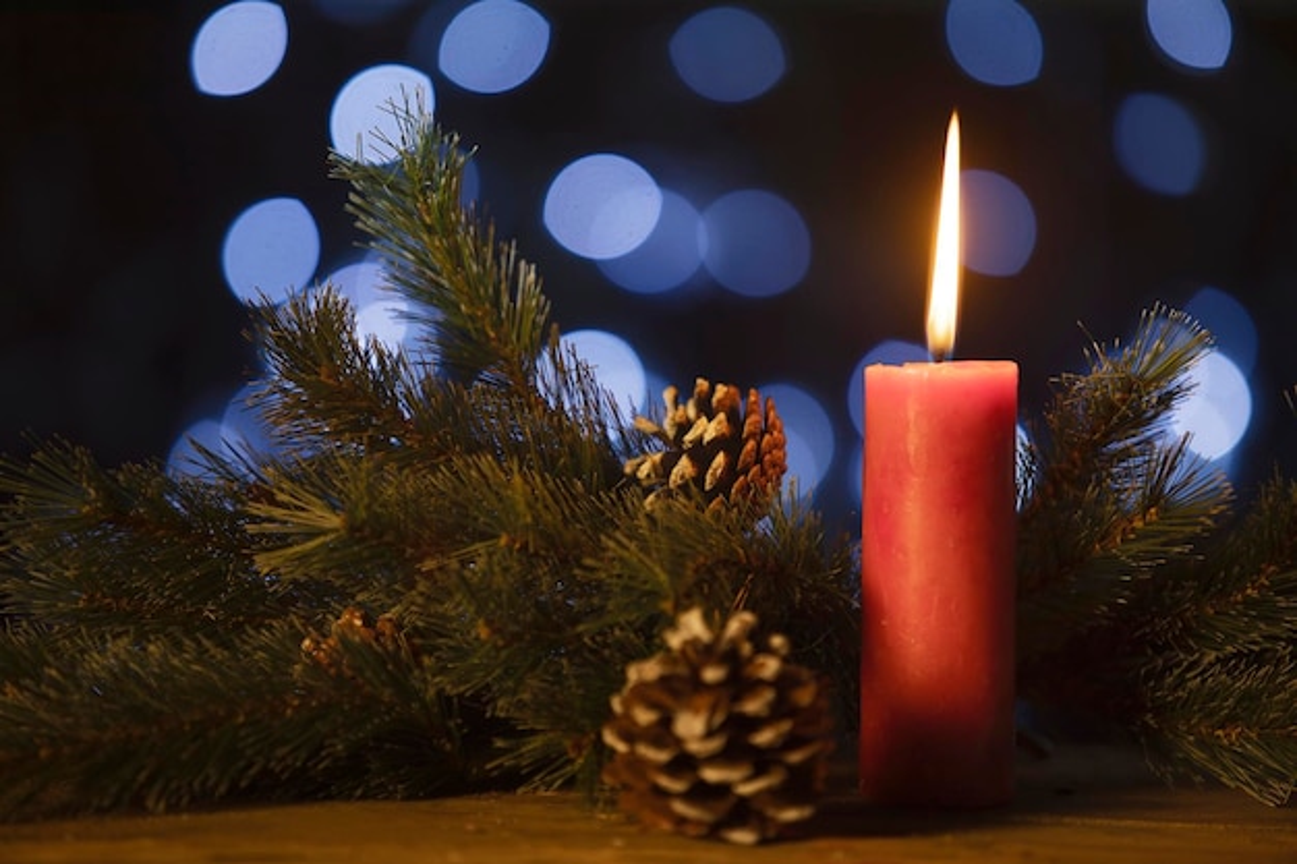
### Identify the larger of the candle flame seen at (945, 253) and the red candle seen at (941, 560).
red candle

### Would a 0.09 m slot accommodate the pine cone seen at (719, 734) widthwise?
Yes

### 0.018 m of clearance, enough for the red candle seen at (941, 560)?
No

